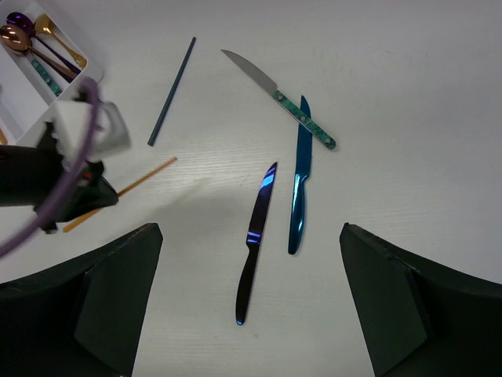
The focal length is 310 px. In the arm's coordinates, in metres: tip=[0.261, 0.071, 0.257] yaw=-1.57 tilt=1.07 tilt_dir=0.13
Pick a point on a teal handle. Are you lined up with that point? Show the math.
Teal handle: at (305, 119)
Going straight down, the gripper lands at: (301, 241)
Offset right in the picture ≈ 0.013 m
Offset up in the picture ≈ 0.158 m
Picture right, in the arm's axes = (cos(yaw), sin(yaw)) = (cos(-1.57), sin(-1.57)) = (0.001, -1.000)
Picture up, in the arm's axes = (-sin(yaw), cos(yaw)) = (1.000, 0.001)
Move = offset right × picture right + offset up × picture up = 0.013 × (0.001, -1.000) + 0.158 × (1.000, 0.001) = (0.158, -0.013) m
Target = tip + move = (0.261, 0.071) + (0.158, -0.013) = (0.419, 0.058) m
Length of the move = √(0.158² + (-0.013)²) = 0.159 m
Lined up (within 0.02 m)? 0.159 ≥ 0.02, so no
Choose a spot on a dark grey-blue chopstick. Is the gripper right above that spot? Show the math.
Dark grey-blue chopstick: at (171, 93)
Going straight down, the gripper lands at: (301, 241)
Offset right in the picture ≈ -0.189 m
Offset up in the picture ≈ 0.228 m
Picture right, in the arm's axes = (cos(yaw), sin(yaw)) = (cos(-1.57), sin(-1.57)) = (0.001, -1.000)
Picture up, in the arm's axes = (-sin(yaw), cos(yaw)) = (1.000, 0.001)
Move = offset right × picture right + offset up × picture up = -0.189 × (0.001, -1.000) + 0.228 × (1.000, 0.001) = (0.228, 0.189) m
Target = tip + move = (0.261, 0.071) + (0.228, 0.189) = (0.489, 0.260) m
Length of the move = √(0.228² + 0.189²) = 0.296 m
Lined up (within 0.02 m)? 0.296 ≥ 0.02, so no
